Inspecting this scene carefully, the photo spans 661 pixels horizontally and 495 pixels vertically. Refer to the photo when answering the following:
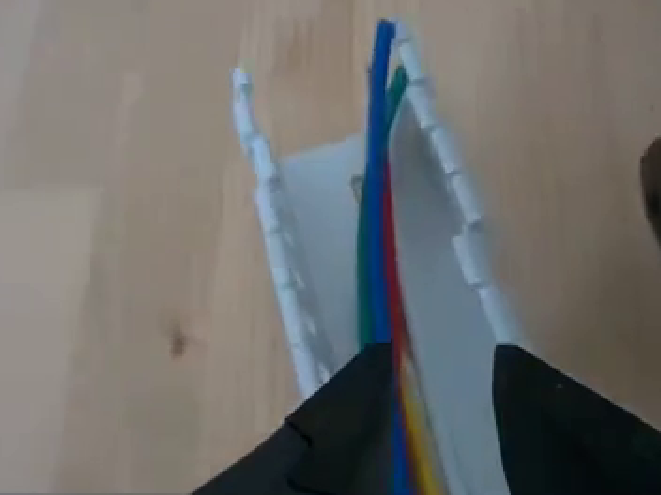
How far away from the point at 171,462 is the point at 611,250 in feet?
0.459

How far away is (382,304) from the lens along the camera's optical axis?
0.174 metres

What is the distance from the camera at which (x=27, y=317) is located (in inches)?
7.92

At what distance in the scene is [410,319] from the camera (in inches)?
6.88

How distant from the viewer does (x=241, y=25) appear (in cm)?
23.1

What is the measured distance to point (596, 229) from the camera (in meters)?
0.174

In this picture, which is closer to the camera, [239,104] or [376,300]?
[376,300]

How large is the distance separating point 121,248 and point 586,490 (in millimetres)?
171

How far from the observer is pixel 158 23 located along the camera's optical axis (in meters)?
0.239

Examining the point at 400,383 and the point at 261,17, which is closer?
the point at 400,383

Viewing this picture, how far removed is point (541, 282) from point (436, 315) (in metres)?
0.032

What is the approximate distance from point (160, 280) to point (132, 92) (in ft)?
0.247

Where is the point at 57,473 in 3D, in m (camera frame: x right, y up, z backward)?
(-0.077, -0.065, -0.179)

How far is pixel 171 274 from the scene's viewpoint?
19.7 cm

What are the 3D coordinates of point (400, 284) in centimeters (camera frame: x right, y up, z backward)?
(2.1, -1.1, -17.9)

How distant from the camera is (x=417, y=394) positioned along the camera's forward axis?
166 mm

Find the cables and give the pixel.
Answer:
(385, 242)

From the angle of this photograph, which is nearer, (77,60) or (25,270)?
(25,270)
